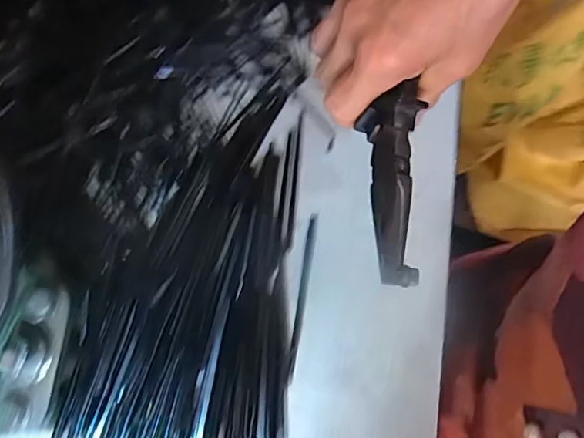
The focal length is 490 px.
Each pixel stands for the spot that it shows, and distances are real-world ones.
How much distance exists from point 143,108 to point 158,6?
0.259ft

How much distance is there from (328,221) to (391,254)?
9.2cm

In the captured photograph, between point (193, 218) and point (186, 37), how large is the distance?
0.14m

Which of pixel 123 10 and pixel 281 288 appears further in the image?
pixel 123 10

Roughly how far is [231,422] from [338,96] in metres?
0.19

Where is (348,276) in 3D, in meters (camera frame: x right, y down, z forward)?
(0.035, 0.036, 0.310)

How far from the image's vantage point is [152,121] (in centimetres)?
35.0

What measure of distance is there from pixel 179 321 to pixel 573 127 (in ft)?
2.54

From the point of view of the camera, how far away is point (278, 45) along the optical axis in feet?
1.19

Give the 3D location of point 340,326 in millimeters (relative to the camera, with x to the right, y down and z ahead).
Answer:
(30, 65, 301)

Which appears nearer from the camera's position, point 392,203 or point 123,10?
point 392,203

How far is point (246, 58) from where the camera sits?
14.19 inches

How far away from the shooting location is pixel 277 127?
342 millimetres

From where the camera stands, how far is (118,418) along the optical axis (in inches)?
11.68

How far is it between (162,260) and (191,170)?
66 mm

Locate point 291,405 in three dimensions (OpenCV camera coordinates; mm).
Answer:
(0, 110, 291)

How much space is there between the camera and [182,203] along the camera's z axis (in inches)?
13.11

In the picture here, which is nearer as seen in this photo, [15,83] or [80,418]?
[80,418]

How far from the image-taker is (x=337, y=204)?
1.052ft

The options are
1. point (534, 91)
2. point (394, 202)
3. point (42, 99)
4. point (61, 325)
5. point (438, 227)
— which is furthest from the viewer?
point (534, 91)

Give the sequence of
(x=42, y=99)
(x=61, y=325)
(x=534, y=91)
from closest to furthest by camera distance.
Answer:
(x=61, y=325) < (x=42, y=99) < (x=534, y=91)

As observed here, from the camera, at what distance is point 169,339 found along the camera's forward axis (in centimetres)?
30.2

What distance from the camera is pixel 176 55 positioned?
0.36 m
